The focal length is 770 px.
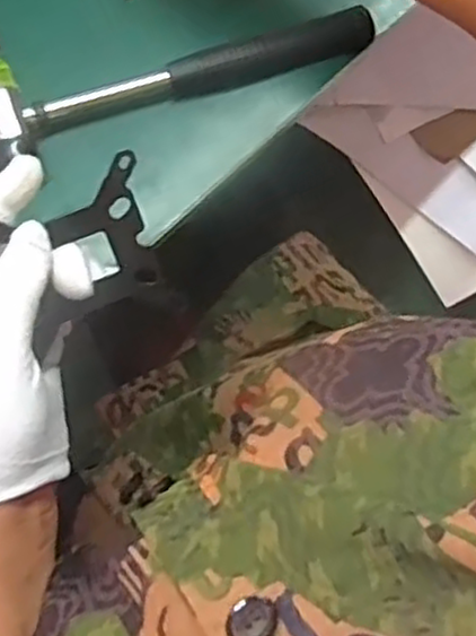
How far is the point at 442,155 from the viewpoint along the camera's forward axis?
948 mm

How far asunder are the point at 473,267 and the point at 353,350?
28.58 inches

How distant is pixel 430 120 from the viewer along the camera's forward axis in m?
0.93

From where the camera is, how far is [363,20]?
445 mm

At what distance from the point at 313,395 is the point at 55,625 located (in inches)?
5.16

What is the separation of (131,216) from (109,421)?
21.7 cm

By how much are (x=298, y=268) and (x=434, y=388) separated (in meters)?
0.32

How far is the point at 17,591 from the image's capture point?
36.8cm

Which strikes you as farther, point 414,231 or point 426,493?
point 414,231

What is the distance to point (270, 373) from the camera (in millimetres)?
362

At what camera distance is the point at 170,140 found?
1.480 ft

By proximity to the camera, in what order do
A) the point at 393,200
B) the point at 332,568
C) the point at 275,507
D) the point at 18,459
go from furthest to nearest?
the point at 393,200 > the point at 18,459 > the point at 275,507 > the point at 332,568

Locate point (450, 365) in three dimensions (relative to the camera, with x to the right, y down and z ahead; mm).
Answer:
(78, 15, 296)

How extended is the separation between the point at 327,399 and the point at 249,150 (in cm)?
18.7

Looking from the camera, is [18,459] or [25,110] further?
[25,110]

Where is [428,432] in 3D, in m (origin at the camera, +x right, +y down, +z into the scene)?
(0.066, 0.037, 0.284)

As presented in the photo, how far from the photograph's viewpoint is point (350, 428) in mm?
304

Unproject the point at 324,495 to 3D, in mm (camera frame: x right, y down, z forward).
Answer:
(28, 55, 275)

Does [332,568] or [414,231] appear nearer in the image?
[332,568]

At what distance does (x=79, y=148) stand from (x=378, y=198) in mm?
593

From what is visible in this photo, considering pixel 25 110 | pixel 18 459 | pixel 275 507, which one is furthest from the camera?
pixel 25 110

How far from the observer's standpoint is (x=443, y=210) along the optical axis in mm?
970

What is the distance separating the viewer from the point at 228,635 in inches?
10.77
